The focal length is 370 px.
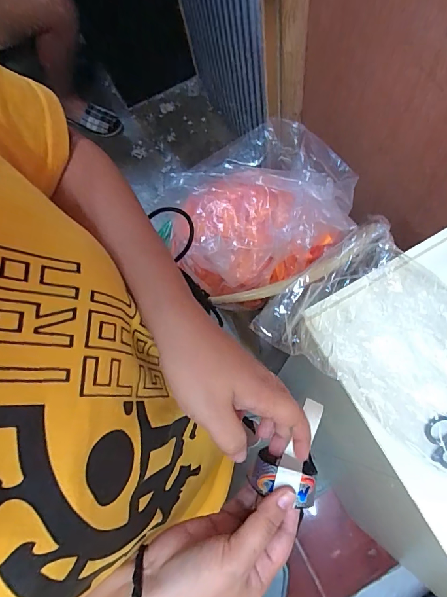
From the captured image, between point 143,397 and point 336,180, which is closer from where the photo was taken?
point 143,397

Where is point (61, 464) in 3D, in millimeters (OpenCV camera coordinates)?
(-80, 87, 206)

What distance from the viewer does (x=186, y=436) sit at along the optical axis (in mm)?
327

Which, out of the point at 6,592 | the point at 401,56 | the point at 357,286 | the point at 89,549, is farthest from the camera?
the point at 401,56

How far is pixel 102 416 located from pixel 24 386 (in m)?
0.046

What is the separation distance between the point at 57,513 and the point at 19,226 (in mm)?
151

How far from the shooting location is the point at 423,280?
19.18 inches

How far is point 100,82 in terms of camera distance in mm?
1727

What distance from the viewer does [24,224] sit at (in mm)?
228

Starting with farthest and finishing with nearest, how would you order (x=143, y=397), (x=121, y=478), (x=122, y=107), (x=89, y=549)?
1. (x=122, y=107)
2. (x=143, y=397)
3. (x=121, y=478)
4. (x=89, y=549)

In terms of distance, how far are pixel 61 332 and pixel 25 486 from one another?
0.254 ft

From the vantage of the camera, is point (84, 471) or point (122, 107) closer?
point (84, 471)

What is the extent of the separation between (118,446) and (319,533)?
3.841 ft

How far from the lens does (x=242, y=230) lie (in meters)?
0.740

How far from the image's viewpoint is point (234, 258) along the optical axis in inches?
28.68

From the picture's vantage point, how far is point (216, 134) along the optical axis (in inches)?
66.94

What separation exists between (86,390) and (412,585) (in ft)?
4.163

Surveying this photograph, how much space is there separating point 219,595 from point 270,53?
124.1cm

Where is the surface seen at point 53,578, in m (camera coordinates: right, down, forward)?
(-0.080, 0.138, 0.193)

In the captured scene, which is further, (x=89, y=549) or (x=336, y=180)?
(x=336, y=180)

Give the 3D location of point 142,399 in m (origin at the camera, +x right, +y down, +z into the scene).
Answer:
(-0.052, 0.071, 0.269)

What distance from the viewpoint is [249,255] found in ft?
2.327

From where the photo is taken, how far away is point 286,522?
0.278m
